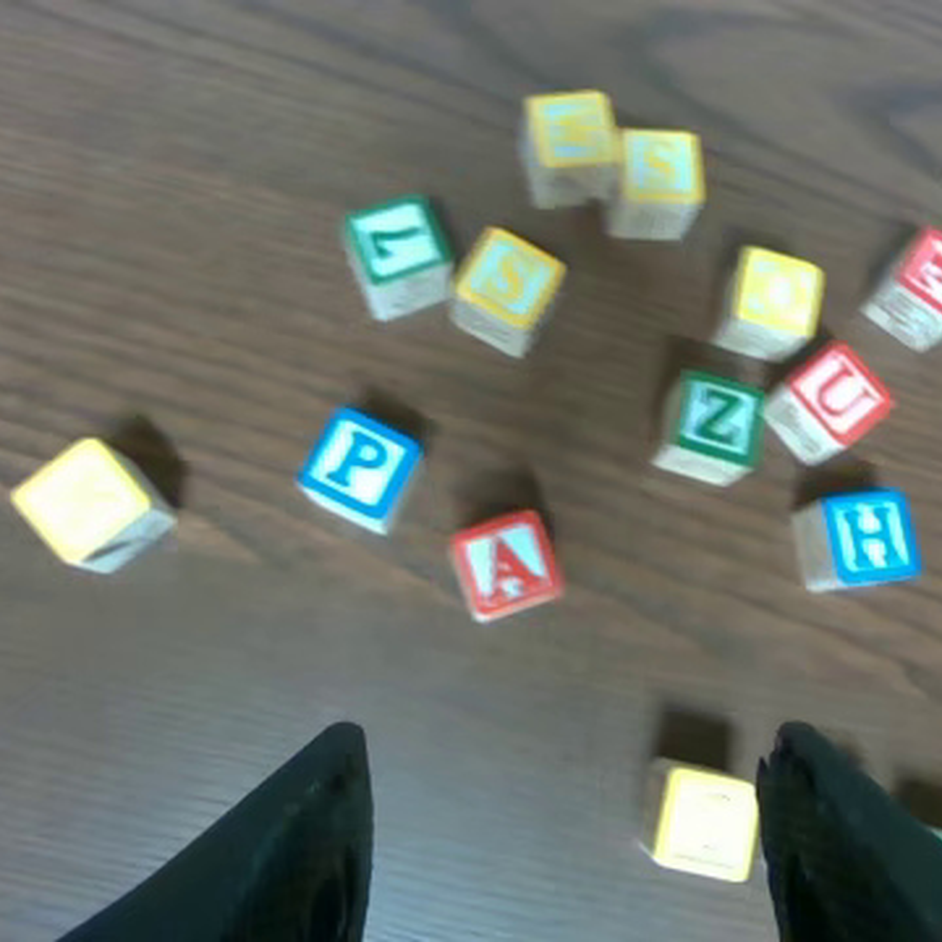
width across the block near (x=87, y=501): 4 cm
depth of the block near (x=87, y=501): 27 cm
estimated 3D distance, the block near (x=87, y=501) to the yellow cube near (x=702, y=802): 22 cm
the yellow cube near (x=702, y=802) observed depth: 27 cm
